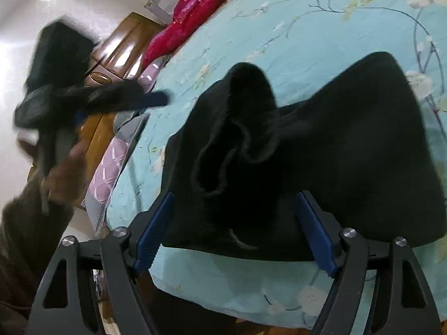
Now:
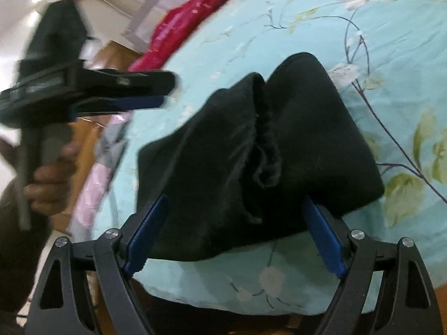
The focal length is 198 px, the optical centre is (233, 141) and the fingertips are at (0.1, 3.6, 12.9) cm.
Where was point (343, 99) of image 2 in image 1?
[420, 115]
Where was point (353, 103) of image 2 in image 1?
[428, 124]
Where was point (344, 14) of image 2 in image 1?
[408, 11]
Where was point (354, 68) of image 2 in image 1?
[427, 81]
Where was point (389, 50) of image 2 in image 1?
out of view
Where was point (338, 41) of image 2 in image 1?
[406, 42]
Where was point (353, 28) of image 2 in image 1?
[421, 30]
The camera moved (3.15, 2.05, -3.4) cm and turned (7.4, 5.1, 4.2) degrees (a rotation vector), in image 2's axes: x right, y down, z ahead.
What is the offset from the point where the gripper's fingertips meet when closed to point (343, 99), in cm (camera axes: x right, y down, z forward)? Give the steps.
Match in image 1: (420, 115)
Lens distortion: too large to triangulate
Depth ~ 14.5 cm
Right of the camera ~ 9.2 cm
Down from the camera ~ -3.6 cm
Offset = (right, down, depth) - fingertips = (9.2, -3.6, 14.5) - (0.1, 3.6, 12.9) = (9.1, -7.2, 1.6) cm
Is that point where the fingertips would close? no
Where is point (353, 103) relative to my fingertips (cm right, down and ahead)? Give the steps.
Match in image 1: (428, 124)
Lens distortion: too large to triangulate
Depth ~ 13.6 cm
Right of the camera ~ 9.6 cm
Down from the camera ~ -3.0 cm
Offset = (right, down, depth) - fingertips = (9.6, -3.0, 13.6) - (0.1, 3.6, 12.9) = (9.5, -6.6, 0.7) cm
Is that point where the fingertips would close? no
